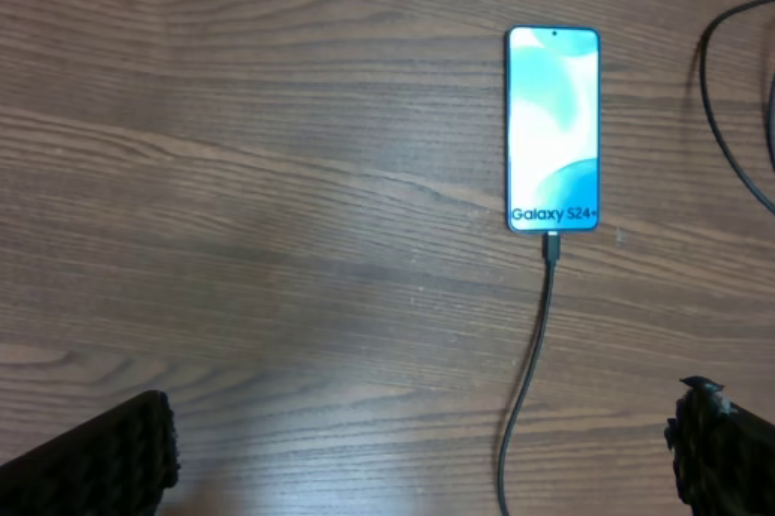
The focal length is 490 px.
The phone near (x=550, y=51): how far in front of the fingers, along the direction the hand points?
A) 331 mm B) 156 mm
A
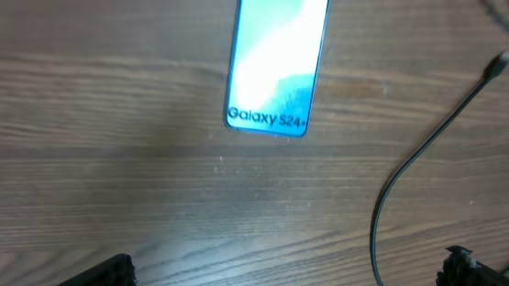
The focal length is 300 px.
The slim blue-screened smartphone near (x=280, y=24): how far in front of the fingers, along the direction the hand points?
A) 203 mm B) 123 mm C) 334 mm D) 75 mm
A
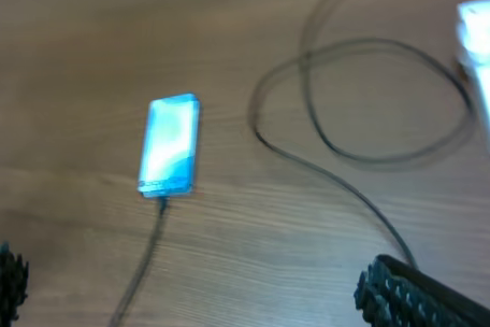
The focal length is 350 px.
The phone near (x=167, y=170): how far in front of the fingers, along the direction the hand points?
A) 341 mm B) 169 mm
A
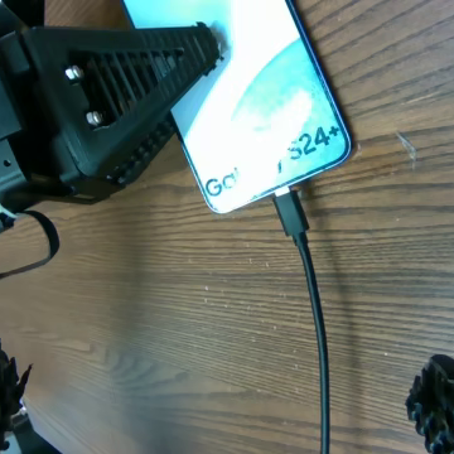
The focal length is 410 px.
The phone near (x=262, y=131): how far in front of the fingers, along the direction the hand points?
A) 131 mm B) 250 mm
A
